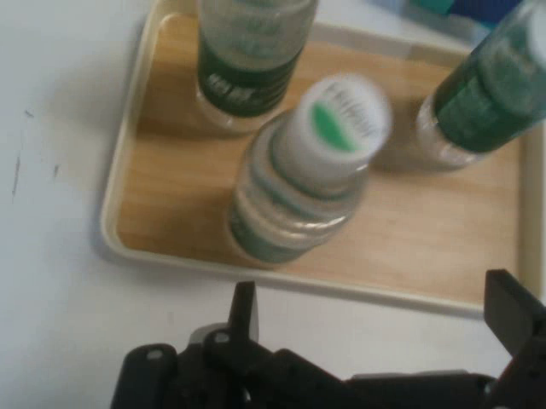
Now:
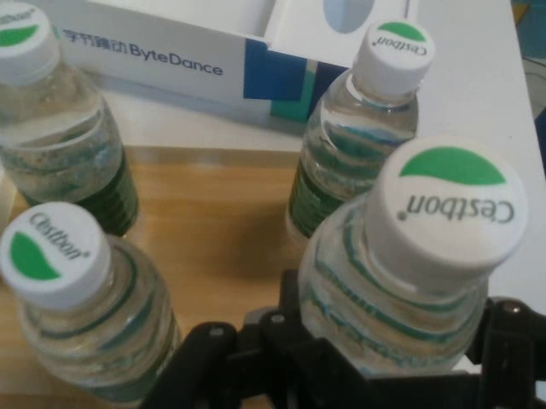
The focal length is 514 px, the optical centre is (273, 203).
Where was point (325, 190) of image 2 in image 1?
[498, 101]
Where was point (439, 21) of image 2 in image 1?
out of view
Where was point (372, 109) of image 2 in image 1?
out of view
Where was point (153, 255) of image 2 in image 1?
hidden
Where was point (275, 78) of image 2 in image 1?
out of view
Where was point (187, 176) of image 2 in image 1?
[320, 59]
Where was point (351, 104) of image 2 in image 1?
out of view
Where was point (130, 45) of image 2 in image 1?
out of view
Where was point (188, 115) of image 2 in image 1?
out of view
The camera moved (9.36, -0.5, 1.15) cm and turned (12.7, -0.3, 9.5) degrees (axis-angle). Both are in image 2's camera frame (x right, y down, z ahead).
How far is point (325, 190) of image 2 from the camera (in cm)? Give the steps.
In image 1: (498, 101)
Lens distortion: small
Without the rotation = (498, 101) rotated by (-12.7, 0.3, -9.5) degrees = (485, 181)
Disparity in x = 485 - 325 = 160 px
Pixels from centre = 485 - 273 = 212 px
Depth = (focal length * move right - pixels from centre * move ahead) / disparity = (514 * 9.36 - 212 * 1.15) / 160 = (4811.04 - 243.8) / 160 = 4567.24 / 160 = 28.5 cm
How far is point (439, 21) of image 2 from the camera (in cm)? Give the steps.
In image 1: out of view, so can't triangulate
Estimated depth ≈ 51.4 cm
